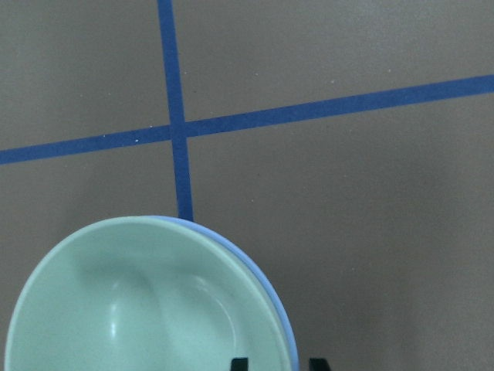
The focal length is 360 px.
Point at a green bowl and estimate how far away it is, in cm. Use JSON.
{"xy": [136, 293], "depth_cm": 20.0}
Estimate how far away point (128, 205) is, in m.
0.23
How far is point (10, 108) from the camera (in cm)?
25.7
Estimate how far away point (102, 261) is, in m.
0.19
